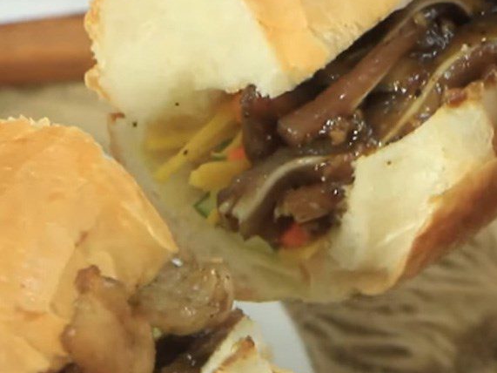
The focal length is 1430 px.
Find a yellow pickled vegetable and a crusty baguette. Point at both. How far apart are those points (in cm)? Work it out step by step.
Yellow pickled vegetable: pixel (201, 142), depth: about 28.0 cm
Crusty baguette: pixel (430, 175), depth: about 26.0 cm
Difference across the image: about 4.4 cm
Depth difference = 28.0 - 26.0 = 2.0 cm
Distance = sqrt(difference across the image^2 + depth difference^2) = sqrt(4.4^2 + 2.0^2) = 4.8 cm
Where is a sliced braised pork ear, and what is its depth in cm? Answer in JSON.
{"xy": [349, 88], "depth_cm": 26.7}
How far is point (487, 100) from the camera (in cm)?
26.7
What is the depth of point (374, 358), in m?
0.328
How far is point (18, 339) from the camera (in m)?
0.226
